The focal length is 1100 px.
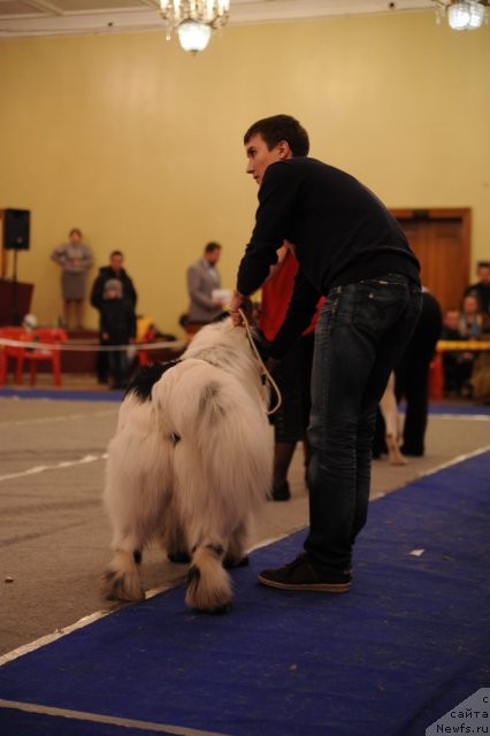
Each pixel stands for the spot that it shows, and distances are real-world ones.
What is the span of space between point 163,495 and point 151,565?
801 mm

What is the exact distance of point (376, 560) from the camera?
4.43 meters

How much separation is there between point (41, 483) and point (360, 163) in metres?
13.1

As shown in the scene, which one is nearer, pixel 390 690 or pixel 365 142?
pixel 390 690

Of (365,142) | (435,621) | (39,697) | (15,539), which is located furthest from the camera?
(365,142)

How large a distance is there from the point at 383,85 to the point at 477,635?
1614cm

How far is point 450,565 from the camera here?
4.36 m

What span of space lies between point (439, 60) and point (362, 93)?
138 cm

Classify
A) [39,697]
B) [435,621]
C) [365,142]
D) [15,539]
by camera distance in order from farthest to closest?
[365,142] > [15,539] > [435,621] > [39,697]

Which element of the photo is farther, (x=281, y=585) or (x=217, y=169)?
(x=217, y=169)

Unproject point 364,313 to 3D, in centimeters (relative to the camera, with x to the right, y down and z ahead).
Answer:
(40, -18, 369)

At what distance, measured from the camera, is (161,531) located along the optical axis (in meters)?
3.77

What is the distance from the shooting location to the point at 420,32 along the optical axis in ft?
59.3

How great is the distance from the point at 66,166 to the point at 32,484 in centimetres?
1491

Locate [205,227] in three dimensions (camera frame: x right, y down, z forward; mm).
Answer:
(-711, -2526, 19641)

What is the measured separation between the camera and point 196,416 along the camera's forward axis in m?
3.50

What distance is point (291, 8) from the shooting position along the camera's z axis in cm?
1867

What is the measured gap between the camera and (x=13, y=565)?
169 inches

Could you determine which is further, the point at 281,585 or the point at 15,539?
the point at 15,539

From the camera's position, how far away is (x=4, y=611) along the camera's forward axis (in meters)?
3.56

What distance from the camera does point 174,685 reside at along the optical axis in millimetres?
2805

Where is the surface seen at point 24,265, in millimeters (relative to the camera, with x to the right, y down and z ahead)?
(-4178, -1953, 20781)

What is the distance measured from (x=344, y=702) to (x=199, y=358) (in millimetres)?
1461
